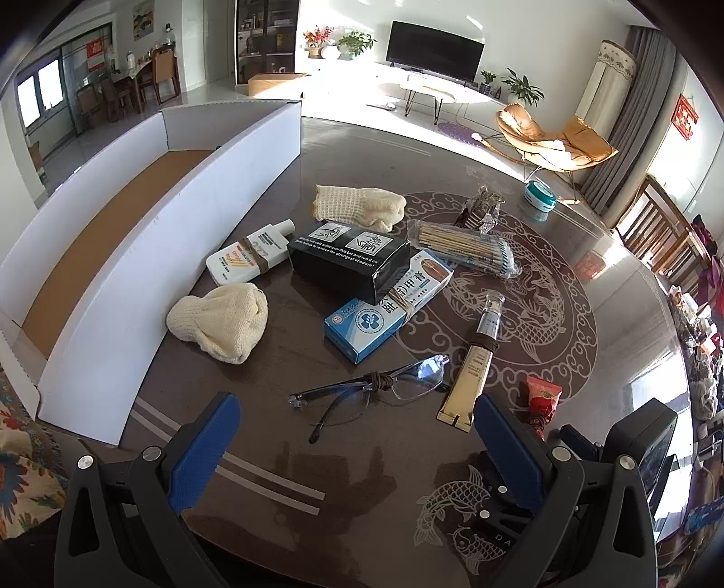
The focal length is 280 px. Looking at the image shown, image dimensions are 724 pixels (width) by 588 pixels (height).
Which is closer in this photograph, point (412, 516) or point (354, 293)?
point (412, 516)

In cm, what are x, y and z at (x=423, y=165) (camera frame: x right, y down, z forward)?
(12.6, -26.9, 44.7)

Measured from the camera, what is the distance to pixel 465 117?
2.064 meters

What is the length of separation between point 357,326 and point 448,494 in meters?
0.161

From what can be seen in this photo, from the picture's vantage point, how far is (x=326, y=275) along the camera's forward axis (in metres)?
0.245

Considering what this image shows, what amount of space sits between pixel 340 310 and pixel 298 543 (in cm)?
19.3

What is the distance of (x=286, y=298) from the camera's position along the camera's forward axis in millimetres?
263

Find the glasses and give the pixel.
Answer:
[375,389]

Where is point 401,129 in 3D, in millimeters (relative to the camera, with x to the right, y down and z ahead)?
(376, -1481, 1867)

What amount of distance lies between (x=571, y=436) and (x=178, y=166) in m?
0.684

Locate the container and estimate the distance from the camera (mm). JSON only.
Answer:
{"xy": [149, 235], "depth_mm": 168}

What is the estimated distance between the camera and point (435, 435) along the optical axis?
0.687 ft

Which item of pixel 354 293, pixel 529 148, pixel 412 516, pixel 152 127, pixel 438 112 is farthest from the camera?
pixel 438 112

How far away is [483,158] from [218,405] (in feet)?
7.597

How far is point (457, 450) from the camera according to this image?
20.3 cm

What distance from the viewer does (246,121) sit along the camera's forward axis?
359 millimetres

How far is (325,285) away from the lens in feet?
0.849

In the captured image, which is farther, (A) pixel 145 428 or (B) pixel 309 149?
(B) pixel 309 149

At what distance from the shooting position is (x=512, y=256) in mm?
304
